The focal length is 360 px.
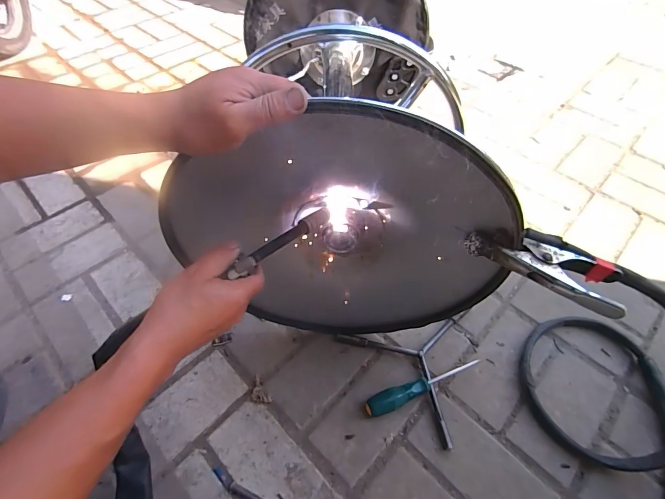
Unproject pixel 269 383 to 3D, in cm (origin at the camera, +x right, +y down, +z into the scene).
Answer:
(-9.6, 20.6, 54.7)

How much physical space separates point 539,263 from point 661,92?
104.7 centimetres

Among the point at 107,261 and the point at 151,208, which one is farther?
the point at 151,208

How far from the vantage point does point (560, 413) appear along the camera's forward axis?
517 mm

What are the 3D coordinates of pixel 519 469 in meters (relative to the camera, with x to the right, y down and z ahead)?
(0.248, 0.292, 0.475)

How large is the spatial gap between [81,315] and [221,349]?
10.34 inches

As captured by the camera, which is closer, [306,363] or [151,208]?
[306,363]

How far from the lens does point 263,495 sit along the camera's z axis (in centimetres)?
46.1

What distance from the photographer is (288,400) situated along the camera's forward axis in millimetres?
533

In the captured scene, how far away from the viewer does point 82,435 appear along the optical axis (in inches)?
10.13

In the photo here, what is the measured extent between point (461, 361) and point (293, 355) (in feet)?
0.875

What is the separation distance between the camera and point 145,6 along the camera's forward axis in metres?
1.435

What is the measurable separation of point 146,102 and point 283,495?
47.6 cm

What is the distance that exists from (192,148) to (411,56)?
29.2 centimetres

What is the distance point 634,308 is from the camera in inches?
24.45

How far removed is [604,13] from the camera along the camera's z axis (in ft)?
4.517

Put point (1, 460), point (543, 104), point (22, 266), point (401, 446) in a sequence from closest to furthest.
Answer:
1. point (1, 460)
2. point (401, 446)
3. point (22, 266)
4. point (543, 104)

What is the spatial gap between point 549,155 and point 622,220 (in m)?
0.216

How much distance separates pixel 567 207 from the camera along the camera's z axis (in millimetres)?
762

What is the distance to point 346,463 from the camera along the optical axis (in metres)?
0.484

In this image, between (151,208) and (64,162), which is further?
(151,208)

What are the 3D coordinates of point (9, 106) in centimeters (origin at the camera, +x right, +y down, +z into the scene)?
(-20.6, -9.1, 22.8)

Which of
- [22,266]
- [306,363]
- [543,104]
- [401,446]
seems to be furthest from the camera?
[543,104]
